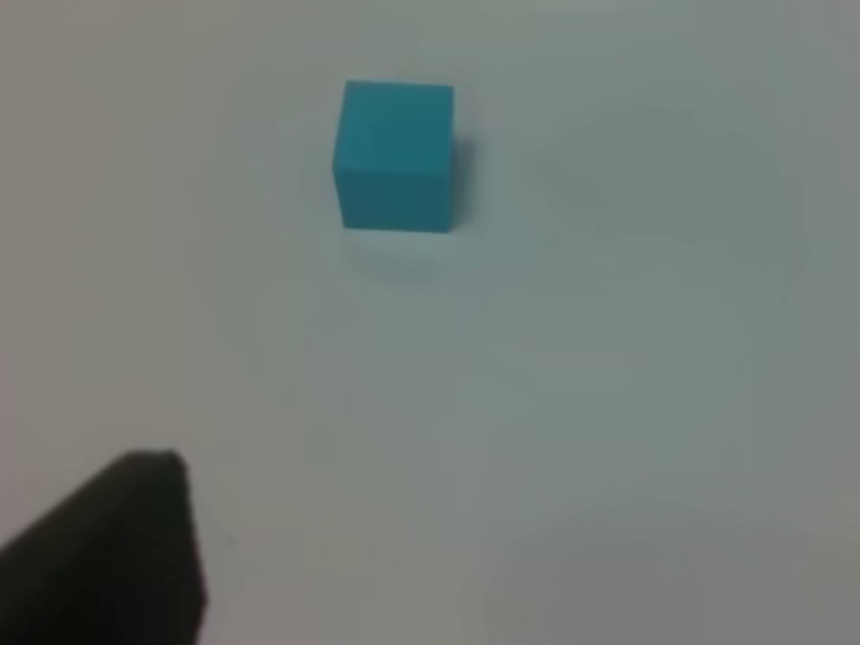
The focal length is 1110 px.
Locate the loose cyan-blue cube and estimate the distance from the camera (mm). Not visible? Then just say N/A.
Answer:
column 397, row 154, 392 millimetres
